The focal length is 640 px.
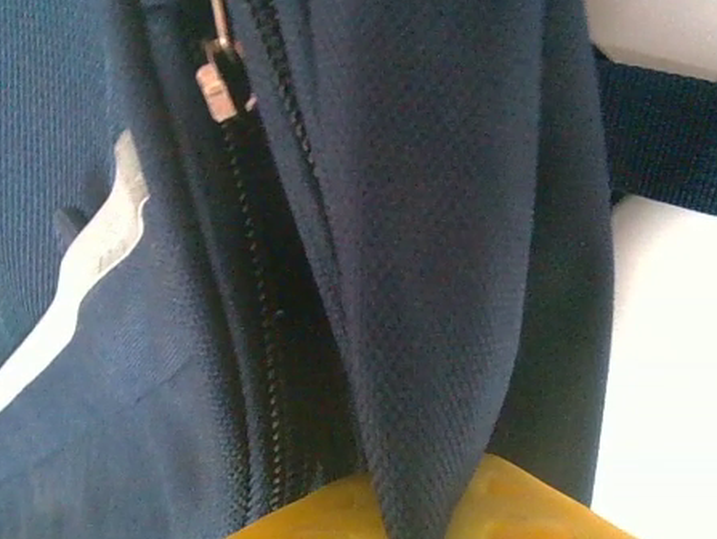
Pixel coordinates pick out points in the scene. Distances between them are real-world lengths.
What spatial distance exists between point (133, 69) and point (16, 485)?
18.8 centimetres

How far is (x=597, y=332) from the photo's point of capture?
10.2 cm

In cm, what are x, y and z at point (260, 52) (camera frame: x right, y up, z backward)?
(-1.2, 2.7, -8.0)

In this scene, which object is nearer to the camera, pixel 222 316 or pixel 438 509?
pixel 438 509

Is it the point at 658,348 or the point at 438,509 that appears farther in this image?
the point at 658,348

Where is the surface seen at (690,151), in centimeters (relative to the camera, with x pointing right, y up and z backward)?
(6.0, 2.1, -11.0)

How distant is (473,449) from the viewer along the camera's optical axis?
72 mm

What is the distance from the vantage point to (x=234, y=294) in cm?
10.4

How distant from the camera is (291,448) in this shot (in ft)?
0.35

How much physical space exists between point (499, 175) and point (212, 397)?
67 mm

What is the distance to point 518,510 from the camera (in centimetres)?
7.2

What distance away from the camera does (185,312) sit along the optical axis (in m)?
0.11

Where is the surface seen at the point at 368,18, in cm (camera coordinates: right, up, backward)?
(0.1, 2.6, -6.6)

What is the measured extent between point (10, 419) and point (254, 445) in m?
0.15

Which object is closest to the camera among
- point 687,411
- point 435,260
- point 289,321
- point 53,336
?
point 435,260

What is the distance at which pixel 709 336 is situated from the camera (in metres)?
0.12

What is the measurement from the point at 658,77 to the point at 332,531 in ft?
0.31

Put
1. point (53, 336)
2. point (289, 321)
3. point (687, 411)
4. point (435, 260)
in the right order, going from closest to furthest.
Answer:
point (435, 260) → point (289, 321) → point (687, 411) → point (53, 336)

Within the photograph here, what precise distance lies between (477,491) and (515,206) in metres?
0.04

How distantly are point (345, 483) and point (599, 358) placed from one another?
4.9 centimetres

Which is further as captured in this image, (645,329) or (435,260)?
(645,329)

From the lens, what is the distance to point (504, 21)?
0.07 metres

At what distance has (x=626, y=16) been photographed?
4.66 inches
